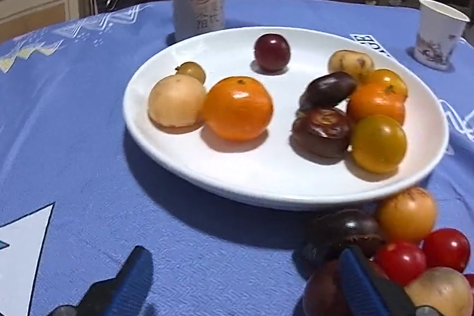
Q1. Check this for me: is the small orange fruit seen at (237, 109) wider than 10 cm? Answer yes or no.
A1. no

Q2. Toward which side of the frame must the dark fruit seen at (322, 130) be moved to get to the small orange fruit seen at (237, 109)? Say left or right.
A2. left

Q3. To place the small orange fruit seen at (237, 109) at the white oval plate seen at (265, 172), would a person move it down or up in the picture?
A3. down

Q4. I'm curious, is the dark fruit seen at (322, 130) narrower than 9.2 cm? Answer yes or no.
A4. yes

Q5. Hey, how would you shift the dark fruit seen at (322, 130) so it ends up where the white oval plate seen at (265, 172) is? Use the camera's left/right, up/down and forward/back. Report lengths in cm.
A5. left by 3.8 cm, down by 2.8 cm, forward by 0.1 cm

